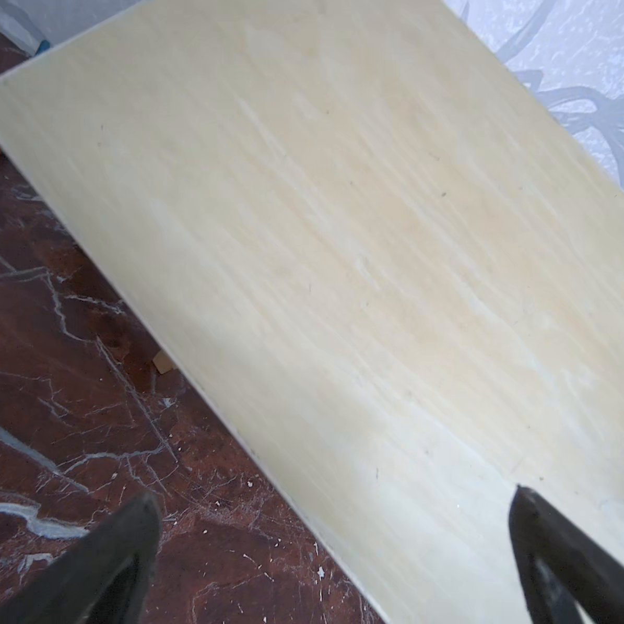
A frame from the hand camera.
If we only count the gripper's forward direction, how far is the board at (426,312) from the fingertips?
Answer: 12 cm
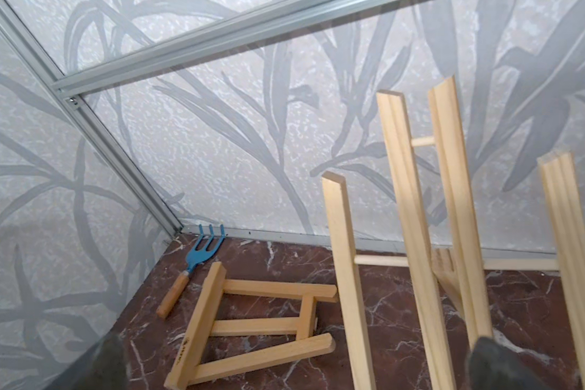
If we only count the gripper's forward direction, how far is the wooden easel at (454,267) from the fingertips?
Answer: 11 cm
